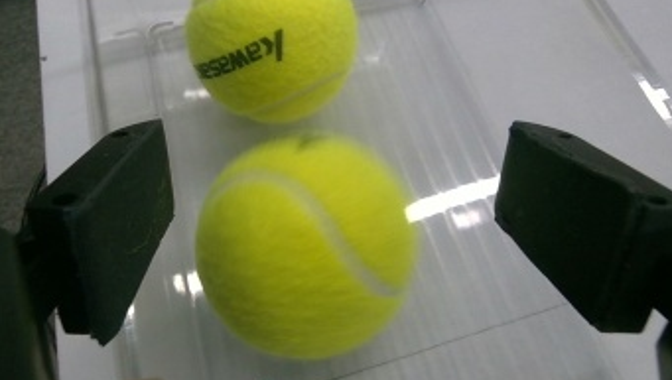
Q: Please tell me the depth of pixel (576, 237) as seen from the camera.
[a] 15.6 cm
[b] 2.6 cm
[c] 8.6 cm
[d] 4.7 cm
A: [c]
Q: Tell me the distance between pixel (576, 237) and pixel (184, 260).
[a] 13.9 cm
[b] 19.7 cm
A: [a]
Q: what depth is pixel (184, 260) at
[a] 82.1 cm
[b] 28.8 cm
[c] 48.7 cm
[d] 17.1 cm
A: [d]
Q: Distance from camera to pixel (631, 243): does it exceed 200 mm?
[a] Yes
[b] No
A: [b]
